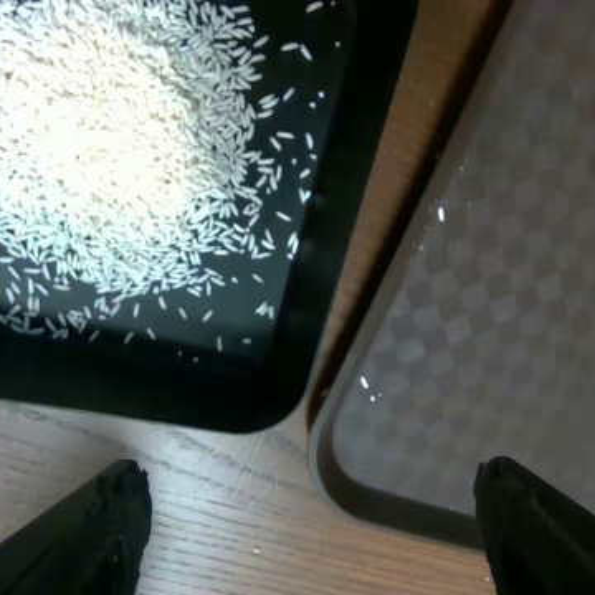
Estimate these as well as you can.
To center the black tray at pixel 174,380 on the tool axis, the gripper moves 6 cm to the left and 6 cm down.
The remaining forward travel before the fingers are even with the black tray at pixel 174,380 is 12 cm.
